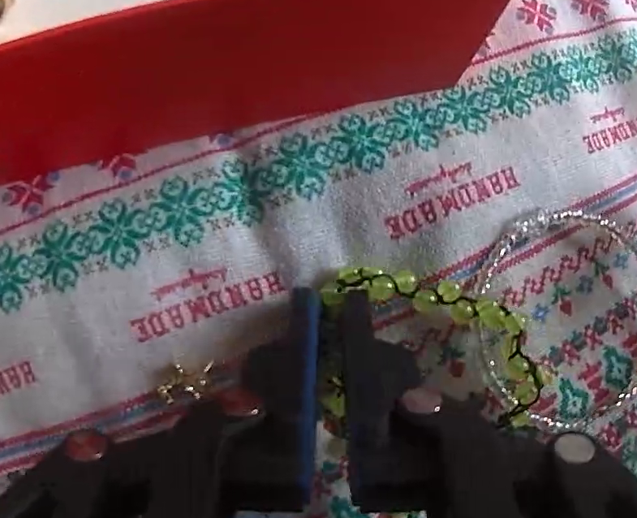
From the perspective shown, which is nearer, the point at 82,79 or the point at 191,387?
the point at 82,79

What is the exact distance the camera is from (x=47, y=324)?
0.372 feet

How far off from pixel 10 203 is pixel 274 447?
9.8 centimetres

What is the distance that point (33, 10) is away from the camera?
94mm

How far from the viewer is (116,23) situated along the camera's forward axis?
0.074 m

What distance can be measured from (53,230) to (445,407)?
10.3 centimetres

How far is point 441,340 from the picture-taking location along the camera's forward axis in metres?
0.125

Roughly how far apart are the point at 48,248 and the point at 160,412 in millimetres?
51

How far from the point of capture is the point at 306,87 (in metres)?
0.117

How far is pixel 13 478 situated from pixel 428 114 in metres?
0.154

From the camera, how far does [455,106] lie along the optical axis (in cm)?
13.8

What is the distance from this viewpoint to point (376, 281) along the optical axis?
0.123 meters

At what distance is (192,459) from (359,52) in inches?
3.54

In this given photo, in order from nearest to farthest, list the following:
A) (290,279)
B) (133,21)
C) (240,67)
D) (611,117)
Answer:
(133,21) → (240,67) → (290,279) → (611,117)

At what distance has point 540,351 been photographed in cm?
12.5

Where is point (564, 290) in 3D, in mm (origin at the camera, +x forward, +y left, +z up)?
(129, -69, -11)

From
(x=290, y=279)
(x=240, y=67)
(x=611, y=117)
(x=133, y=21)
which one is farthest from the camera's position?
(x=611, y=117)

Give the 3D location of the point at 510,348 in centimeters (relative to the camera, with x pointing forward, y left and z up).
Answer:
(12.4, -5.0, -2.5)

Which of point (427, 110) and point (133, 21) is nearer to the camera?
point (133, 21)

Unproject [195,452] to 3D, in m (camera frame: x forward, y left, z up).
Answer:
(0.072, 0.019, -0.030)

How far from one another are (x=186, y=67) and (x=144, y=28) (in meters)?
0.017

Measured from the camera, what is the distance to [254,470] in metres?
0.073
